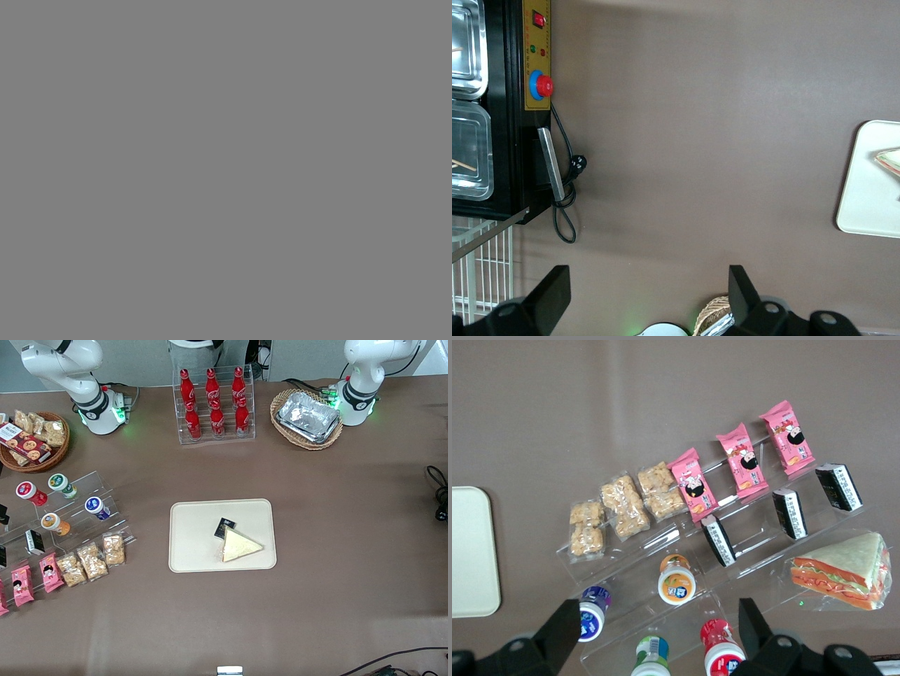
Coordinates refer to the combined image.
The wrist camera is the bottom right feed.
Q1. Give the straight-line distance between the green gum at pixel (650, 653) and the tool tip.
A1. 10.7 in

